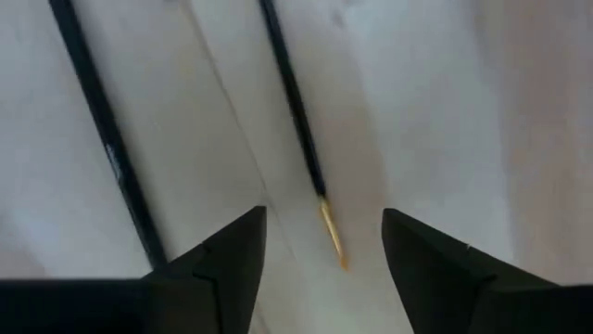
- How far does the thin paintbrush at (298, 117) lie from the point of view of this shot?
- 10.3 centimeters
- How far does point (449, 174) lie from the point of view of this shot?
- 11.2 centimeters
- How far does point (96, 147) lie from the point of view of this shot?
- 10.3 centimeters
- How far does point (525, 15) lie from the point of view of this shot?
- 9.5 centimeters
